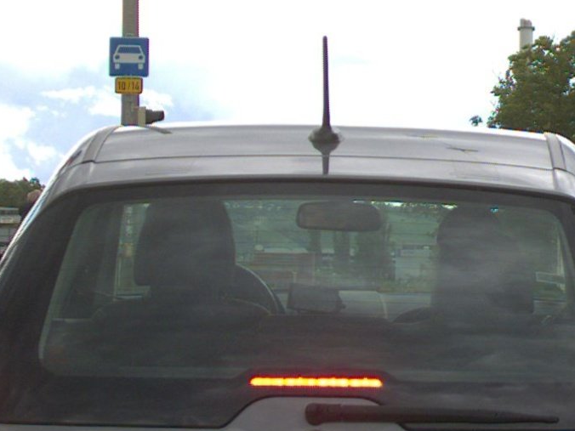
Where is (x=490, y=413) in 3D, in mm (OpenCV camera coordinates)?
(385, 374, 5521)

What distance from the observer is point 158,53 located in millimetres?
44097

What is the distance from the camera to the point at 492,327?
5.58m

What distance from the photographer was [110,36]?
44.2 metres

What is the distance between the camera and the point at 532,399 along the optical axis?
597 centimetres

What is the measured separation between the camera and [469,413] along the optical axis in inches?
218

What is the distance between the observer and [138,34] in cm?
4415

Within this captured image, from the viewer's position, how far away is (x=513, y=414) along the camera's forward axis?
218 inches

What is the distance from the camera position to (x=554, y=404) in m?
5.52

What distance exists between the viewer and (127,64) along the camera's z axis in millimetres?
44017

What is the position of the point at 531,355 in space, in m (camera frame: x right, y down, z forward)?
(0.50, 0.29, 5.97)

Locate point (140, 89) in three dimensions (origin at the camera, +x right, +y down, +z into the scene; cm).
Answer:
(-220, -187, 4380)
